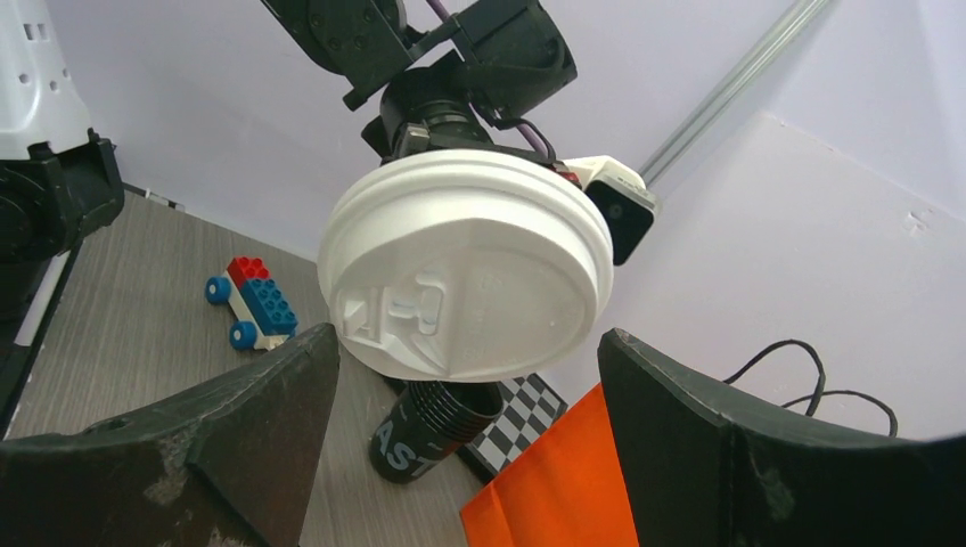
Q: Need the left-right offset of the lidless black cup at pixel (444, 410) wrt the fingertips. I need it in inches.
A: 1.0 in to the left
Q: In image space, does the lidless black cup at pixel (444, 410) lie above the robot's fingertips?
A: no
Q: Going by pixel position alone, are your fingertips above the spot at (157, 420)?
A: yes
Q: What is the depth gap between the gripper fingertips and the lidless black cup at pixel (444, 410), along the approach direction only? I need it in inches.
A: 4.3 in
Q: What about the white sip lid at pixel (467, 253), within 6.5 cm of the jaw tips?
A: yes
